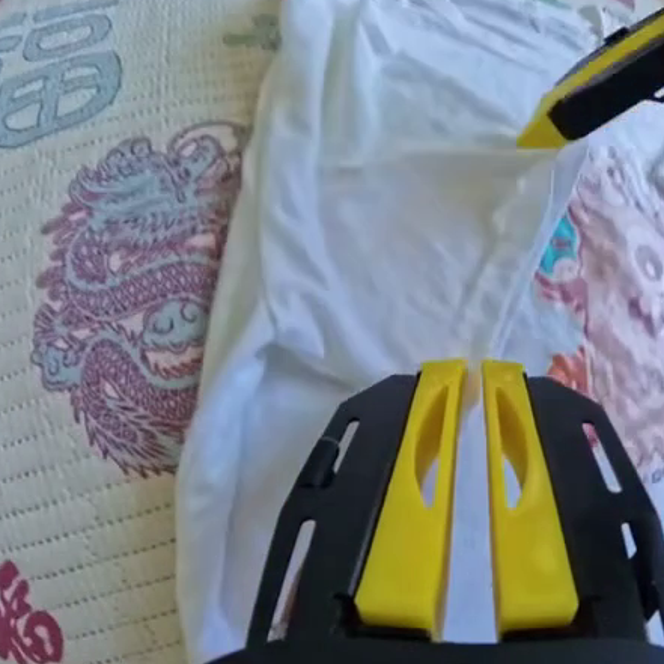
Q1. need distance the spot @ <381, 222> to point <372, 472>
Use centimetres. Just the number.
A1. 13.8

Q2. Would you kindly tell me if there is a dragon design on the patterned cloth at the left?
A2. Yes, there is.

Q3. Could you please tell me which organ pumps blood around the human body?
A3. The heart

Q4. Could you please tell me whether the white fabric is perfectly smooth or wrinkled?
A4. The white fabric is wrinkled, with several creases and folds.

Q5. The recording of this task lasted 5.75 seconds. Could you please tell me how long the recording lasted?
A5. 5.75 seconds

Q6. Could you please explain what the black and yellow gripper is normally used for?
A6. It is normally used for grasping and moving objects.

